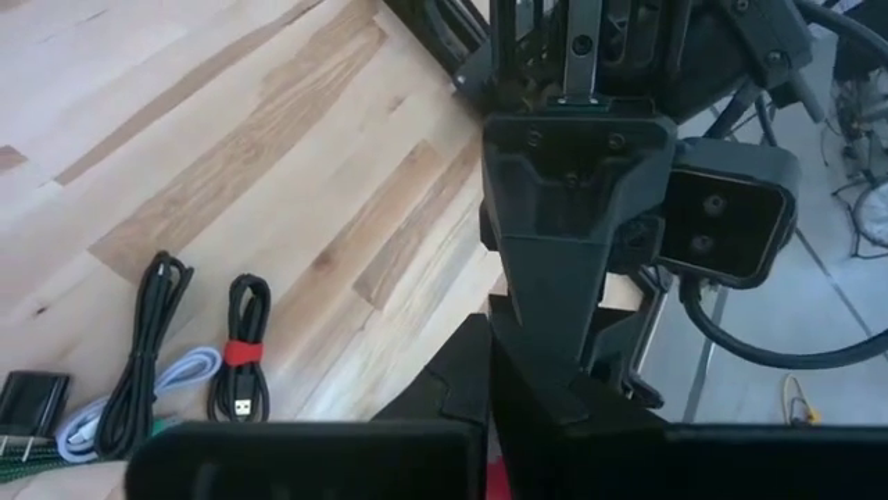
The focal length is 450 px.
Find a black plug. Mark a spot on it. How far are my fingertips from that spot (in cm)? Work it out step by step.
Where the fingertips would meet: at (489, 331), depth ≈ 10.9 cm
Black plug: at (35, 389), depth ≈ 29.3 cm
Forward = object depth − fingertip depth = 29.3 − 10.9 = 18.4 cm
Right of the fingertips ≈ -27.9 cm
Down from the fingertips ≈ 7.0 cm
Distance = √(forward² + right² + down²) = √(18.4² + (-27.9)² + 7.0²) = 34.1 cm
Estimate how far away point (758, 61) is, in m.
0.190
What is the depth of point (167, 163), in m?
0.380
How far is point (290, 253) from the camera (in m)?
0.421
